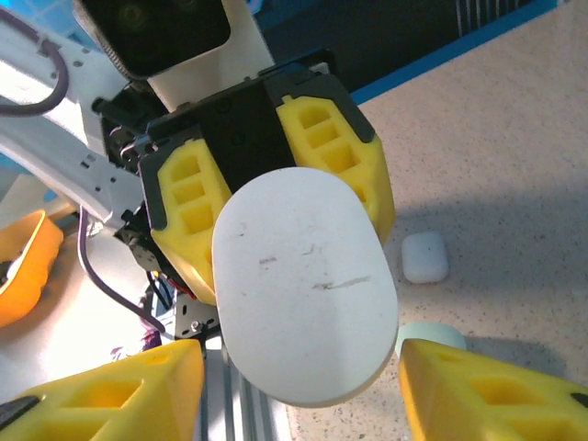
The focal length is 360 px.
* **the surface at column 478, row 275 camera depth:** 13.9 inches
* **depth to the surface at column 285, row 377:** 2.9 inches
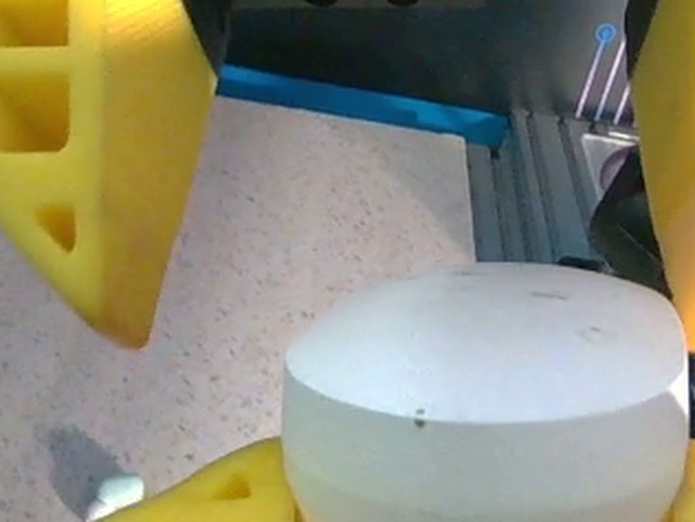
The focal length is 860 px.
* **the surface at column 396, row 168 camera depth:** 25.5 inches
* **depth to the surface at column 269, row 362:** 19.1 inches
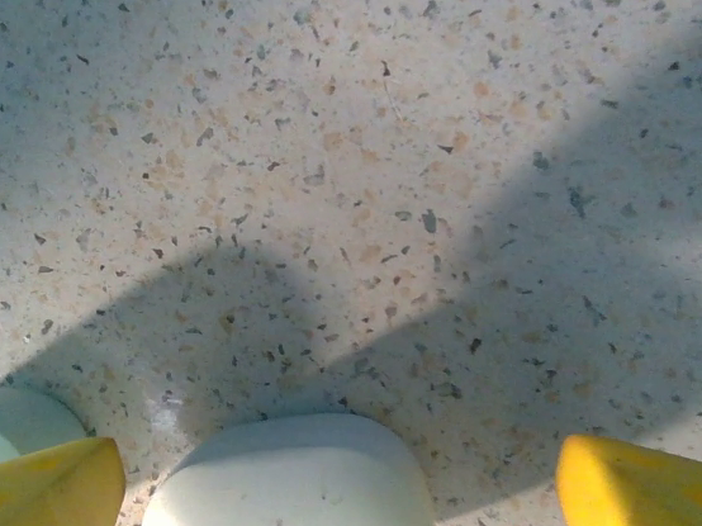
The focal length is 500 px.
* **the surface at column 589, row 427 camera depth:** 4.4 inches
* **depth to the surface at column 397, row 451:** 4.2 inches
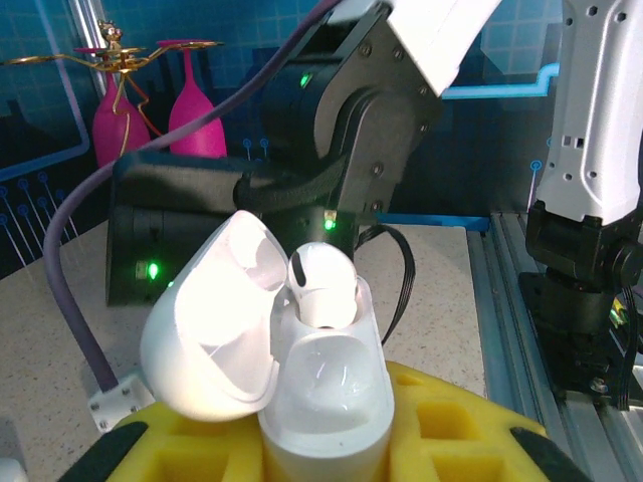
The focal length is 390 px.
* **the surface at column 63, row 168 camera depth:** 27.8 inches
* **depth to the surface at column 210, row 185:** 6.5 inches
